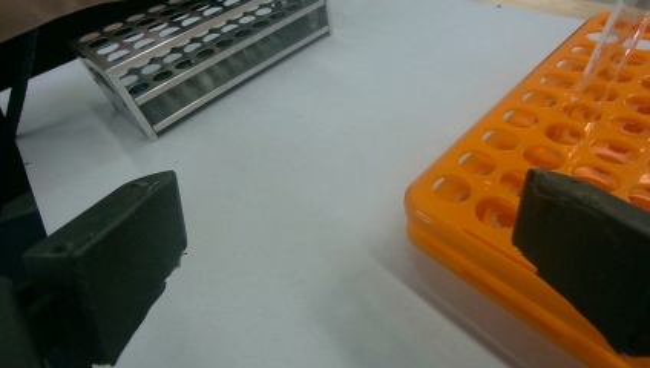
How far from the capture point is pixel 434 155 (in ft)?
0.799

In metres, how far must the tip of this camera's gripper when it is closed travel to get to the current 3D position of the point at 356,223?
0.104

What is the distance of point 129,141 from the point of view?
31.2 cm

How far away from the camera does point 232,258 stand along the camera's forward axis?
8.21 inches

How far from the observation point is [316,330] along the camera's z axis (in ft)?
0.562

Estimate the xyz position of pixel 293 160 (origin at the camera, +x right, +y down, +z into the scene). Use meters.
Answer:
(-0.024, -0.018, 0.262)

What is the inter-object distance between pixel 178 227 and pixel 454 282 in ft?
0.491

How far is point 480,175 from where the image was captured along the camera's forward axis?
0.162m

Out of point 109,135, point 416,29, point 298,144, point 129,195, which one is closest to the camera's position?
point 129,195

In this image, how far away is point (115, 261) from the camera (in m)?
0.062

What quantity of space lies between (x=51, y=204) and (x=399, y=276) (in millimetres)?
278

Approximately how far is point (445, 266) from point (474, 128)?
0.078 m

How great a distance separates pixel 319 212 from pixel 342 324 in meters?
0.076

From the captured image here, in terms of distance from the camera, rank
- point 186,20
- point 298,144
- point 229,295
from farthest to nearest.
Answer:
point 186,20 → point 298,144 → point 229,295

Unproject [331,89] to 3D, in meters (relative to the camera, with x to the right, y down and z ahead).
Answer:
(0.007, -0.091, 0.321)

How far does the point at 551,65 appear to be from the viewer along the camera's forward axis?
0.700 feet

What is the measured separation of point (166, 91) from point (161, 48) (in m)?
0.039

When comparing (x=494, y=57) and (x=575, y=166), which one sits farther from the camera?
(x=494, y=57)

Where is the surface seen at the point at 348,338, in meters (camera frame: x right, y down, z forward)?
(0.012, 0.078, 0.167)

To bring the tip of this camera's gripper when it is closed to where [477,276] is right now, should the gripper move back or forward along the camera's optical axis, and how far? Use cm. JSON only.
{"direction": "forward", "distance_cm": 4.2}

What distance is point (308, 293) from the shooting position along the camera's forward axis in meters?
0.186

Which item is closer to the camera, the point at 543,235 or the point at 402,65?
the point at 543,235

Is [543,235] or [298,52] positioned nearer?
[543,235]

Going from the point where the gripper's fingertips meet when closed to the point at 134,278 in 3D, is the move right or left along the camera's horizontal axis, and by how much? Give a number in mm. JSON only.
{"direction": "left", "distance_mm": 47}

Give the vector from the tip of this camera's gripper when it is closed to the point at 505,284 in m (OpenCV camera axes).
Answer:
(0.068, 0.036, 0.029)

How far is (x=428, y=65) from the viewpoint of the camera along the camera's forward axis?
325 millimetres

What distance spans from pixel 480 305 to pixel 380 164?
0.376ft
